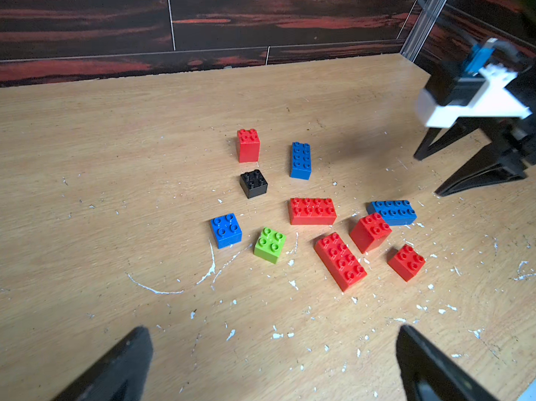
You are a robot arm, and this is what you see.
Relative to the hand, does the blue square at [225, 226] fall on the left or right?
left
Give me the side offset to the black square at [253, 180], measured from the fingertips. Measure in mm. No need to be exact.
left 19 millimeters
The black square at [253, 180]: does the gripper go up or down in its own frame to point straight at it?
down
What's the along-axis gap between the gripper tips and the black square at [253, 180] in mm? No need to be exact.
272 millimeters
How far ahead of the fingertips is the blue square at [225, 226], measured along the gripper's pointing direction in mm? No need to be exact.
204 millimeters
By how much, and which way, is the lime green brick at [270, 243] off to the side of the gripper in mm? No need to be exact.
right 5 millimeters
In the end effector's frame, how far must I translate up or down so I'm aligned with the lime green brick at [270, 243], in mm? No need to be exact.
down 105 millimeters
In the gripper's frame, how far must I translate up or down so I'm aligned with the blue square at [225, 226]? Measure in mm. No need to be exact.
down 89 millimeters
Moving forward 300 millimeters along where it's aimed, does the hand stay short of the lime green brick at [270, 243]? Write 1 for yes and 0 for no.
0
